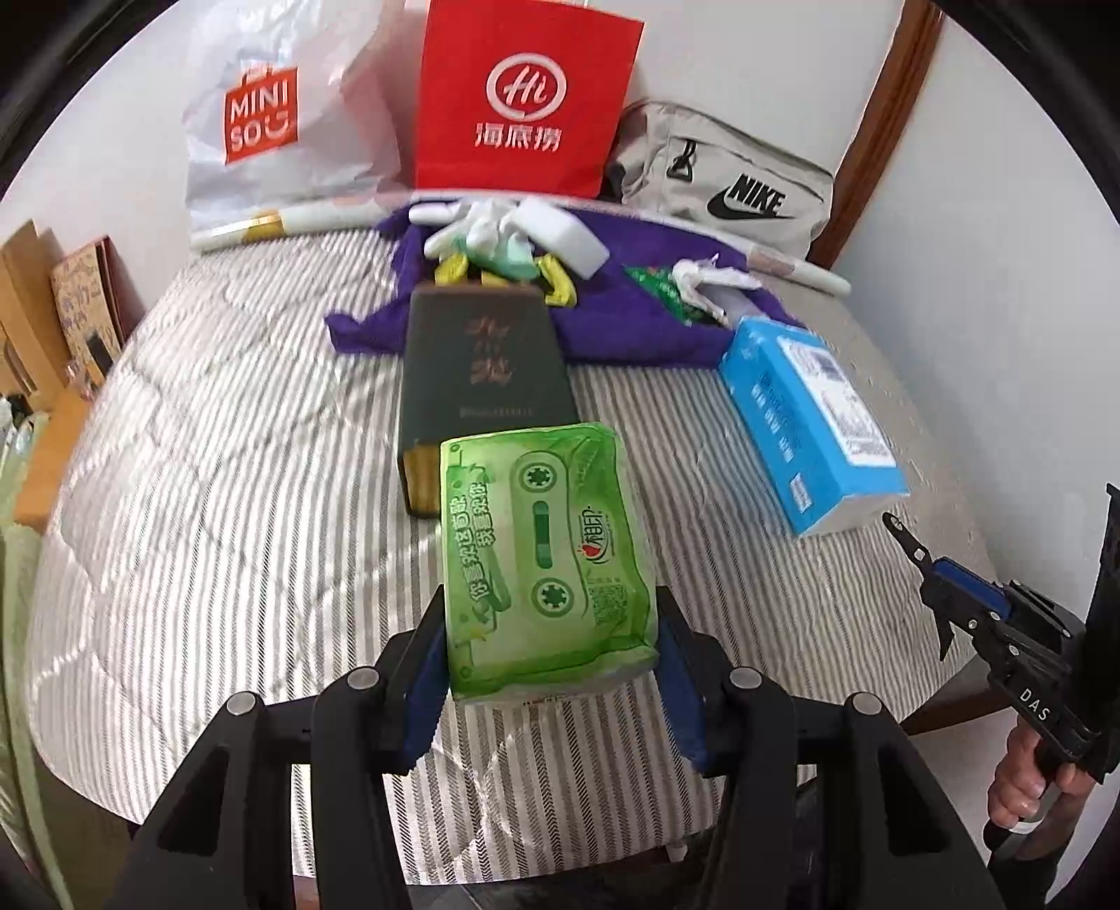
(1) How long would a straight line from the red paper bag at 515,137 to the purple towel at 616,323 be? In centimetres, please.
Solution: 30.7
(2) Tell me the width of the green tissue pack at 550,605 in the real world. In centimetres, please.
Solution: 5.3
